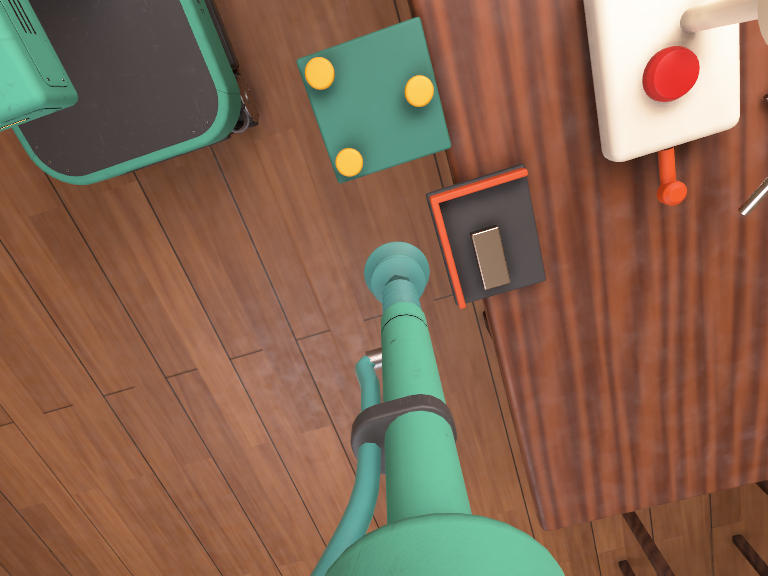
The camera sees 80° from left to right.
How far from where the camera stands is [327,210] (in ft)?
4.520

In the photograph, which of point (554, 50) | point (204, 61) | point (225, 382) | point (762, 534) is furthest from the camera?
point (762, 534)

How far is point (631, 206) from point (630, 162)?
0.206 feet

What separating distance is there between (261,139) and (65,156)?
0.469 m

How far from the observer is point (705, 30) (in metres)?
0.529

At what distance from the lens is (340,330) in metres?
1.534

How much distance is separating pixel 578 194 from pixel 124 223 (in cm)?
128.3

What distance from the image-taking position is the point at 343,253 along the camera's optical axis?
4.693 feet

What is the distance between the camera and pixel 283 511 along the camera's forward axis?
72.48 inches

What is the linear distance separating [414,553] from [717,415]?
37.59 inches

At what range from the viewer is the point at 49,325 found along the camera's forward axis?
1.504 meters

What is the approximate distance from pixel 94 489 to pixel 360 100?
75.05 inches

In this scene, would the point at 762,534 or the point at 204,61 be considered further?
the point at 762,534

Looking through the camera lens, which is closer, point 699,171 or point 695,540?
point 699,171

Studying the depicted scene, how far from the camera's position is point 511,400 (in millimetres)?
788

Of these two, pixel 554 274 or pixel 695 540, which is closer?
pixel 554 274

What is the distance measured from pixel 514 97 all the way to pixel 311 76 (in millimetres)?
261

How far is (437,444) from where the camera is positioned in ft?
0.347

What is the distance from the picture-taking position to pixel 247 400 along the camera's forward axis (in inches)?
64.30

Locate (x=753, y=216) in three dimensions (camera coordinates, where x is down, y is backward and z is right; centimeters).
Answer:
(-10.4, -66.7, 53.6)

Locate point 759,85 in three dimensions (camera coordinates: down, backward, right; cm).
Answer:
(-26.4, -59.9, 48.9)

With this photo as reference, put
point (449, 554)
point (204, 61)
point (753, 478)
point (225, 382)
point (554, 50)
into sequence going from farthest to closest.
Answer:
point (225, 382) → point (204, 61) → point (753, 478) → point (554, 50) → point (449, 554)

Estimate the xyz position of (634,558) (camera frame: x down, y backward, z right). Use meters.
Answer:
(1.169, -1.989, 1.083)
